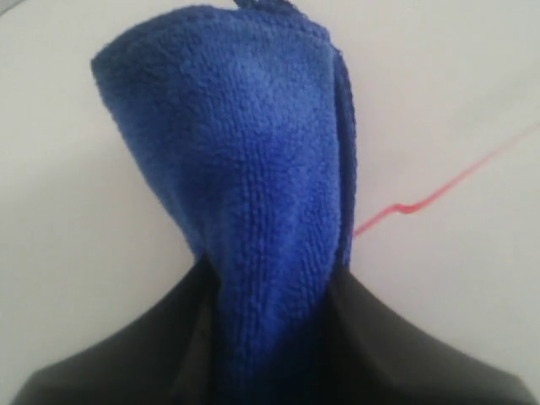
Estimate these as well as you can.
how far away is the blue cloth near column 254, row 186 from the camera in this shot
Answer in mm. 89 mm.
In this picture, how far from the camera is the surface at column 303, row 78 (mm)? 96 mm.
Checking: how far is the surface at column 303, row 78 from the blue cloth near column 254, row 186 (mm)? 28 mm.
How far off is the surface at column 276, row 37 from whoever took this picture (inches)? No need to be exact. 4 in.
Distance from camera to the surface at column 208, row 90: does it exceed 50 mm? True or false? True.
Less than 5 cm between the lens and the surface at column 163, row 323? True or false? False.
